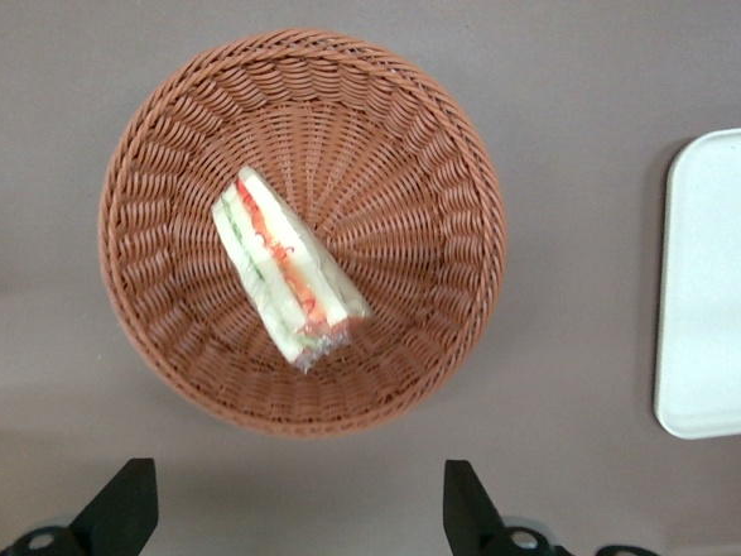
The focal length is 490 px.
Q1. Is the left half of the image free of the tray near x=703, y=279?
A1. Yes.

Q2. Suppose you stand behind the camera facing the same way. Which shoulder, left or right, is the tray near x=703, y=279 closer to?
A2. Right.

